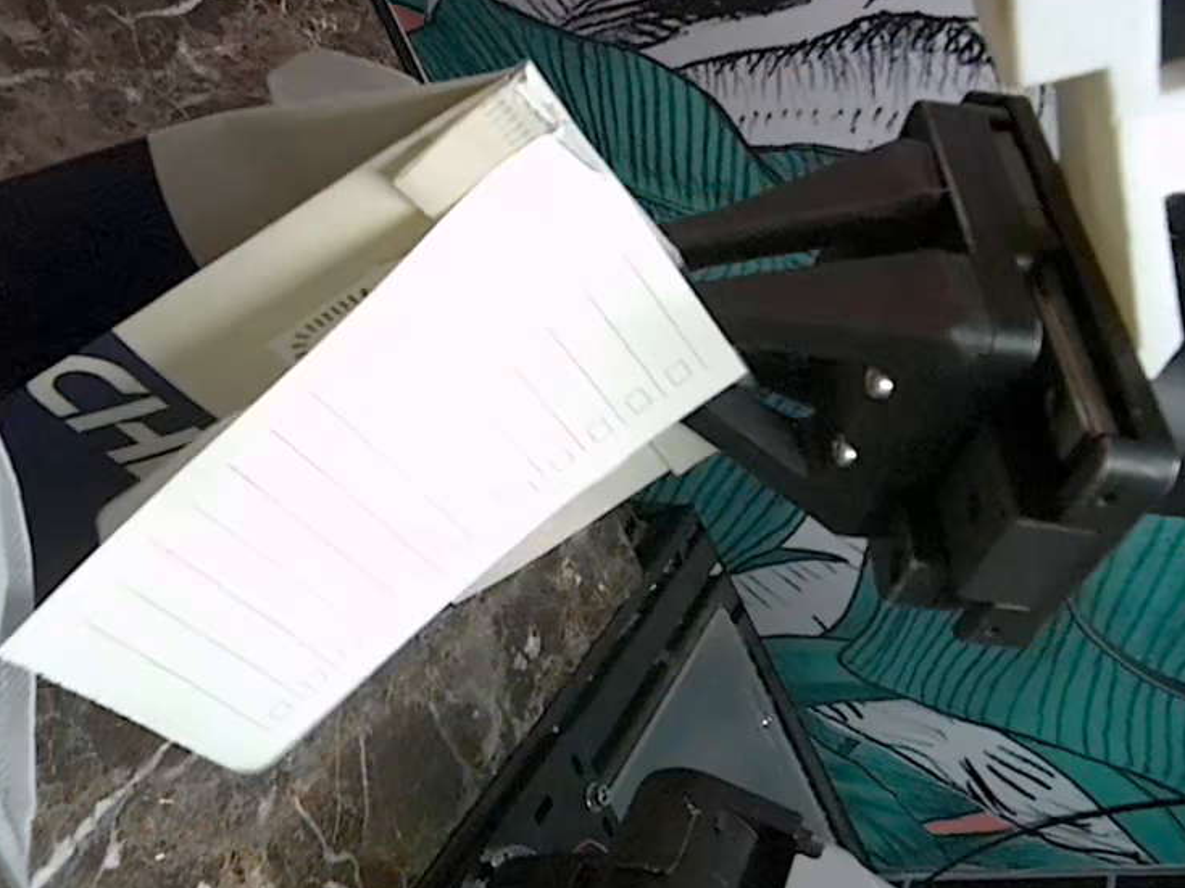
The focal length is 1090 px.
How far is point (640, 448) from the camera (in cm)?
21.7
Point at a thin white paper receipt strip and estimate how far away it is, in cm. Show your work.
Position in the image: (528, 348)
Opposite edges: (97, 700), (659, 238)
Apparent size = √((659 - 97)² + (700 - 238)²) = 728 px
Physical size ≈ 11.9 cm
Distance = focal length × physical size / apparent size = 1090 × 11.9 / 728 = 17.8 cm
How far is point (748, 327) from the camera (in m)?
0.215
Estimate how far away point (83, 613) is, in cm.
17.3
